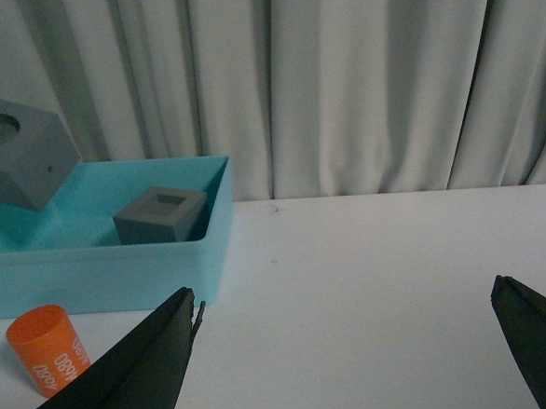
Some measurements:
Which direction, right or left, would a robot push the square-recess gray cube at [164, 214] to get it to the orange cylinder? left
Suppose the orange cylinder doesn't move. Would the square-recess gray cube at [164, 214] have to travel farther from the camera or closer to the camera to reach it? closer
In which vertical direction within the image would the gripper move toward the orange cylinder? down
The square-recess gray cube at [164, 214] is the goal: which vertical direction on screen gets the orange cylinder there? up
